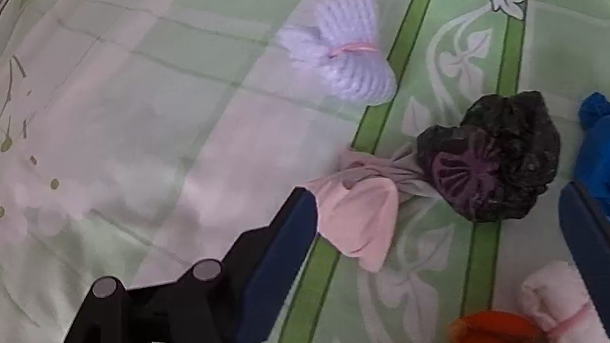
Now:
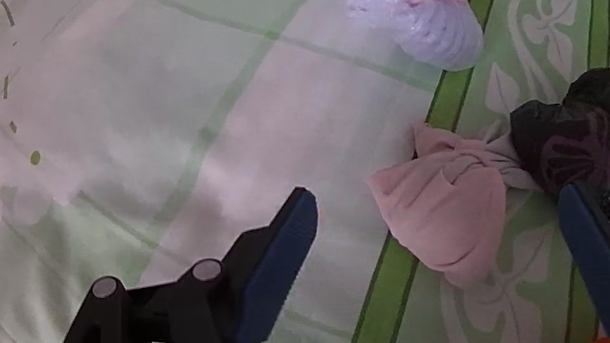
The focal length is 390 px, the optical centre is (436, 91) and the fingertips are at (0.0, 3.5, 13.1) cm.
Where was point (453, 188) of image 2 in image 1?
[350, 193]
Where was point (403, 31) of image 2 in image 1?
[324, 78]
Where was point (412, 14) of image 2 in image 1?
[329, 65]
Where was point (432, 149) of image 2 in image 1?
[348, 166]
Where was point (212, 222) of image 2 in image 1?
[192, 226]
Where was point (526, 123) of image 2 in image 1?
[424, 144]
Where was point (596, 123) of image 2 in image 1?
[474, 140]
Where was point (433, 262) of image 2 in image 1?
[345, 251]
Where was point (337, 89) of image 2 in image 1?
[284, 123]
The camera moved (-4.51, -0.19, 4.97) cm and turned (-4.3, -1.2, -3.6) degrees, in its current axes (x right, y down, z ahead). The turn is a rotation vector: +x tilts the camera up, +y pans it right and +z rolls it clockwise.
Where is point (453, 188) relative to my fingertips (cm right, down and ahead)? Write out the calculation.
Same point in image 1: (350, 193)
Lens distortion: small
With the camera's turn undone = (350, 193) rotated by (4.3, 1.2, 3.6) degrees = (355, 157)
Disparity in x = 355 - 453 = -98 px
Pixels from centre = 355 - 436 = -81 px
Depth = (focal length * move right - pixels from centre * move ahead) / disparity = (390 * (-4.51) - (-81) * 4.97) / (-98) = (-1758.9 - (-402.57)) / (-98) = -1356.33 / (-98) = 13.8 cm
Right of the camera = (x - centre x) * depth / focal length = (453 - 436) * 13.8 / 390 = 0.6 cm
Down from the camera = (y - centre y) * depth / focal length = (188 - 91) * 13.8 / 390 = 3.4 cm
From the fingertips = (right, down, depth) - fingertips = (0.6, 3.4, 13.8) - (0.0, 3.5, 13.1) = (0.6, -0.1, 0.7) cm
Would closing now pinch that exact spot? maybe
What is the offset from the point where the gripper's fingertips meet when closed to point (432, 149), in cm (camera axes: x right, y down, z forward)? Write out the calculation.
Same point in image 1: (348, 166)
Lens distortion: small
With the camera's turn undone = (348, 166) rotated by (4.3, 1.2, 3.6) degrees = (354, 130)
Disparity in x = 354 - 432 = -78 px
Pixels from centre = 354 - 436 = -82 px
Depth = (focal length * move right - pixels from centre * move ahead) / disparity = (390 * (-4.51) - (-82) * 4.97) / (-78) = (-1758.9 - (-407.54)) / (-78) = -1351.36 / (-78) = 17.3 cm
Right of the camera = (x - centre x) * depth / focal length = (432 - 436) * 17.3 / 390 = -0.2 cm
Down from the camera = (y - centre y) * depth / focal length = (149 - 91) * 17.3 / 390 = 2.6 cm
From the fingertips = (right, down, depth) - fingertips = (-0.2, 2.6, 17.3) - (0.0, 3.5, 13.1) = (-0.2, -0.9, 4.2) cm
Would closing now pinch that exact spot? no
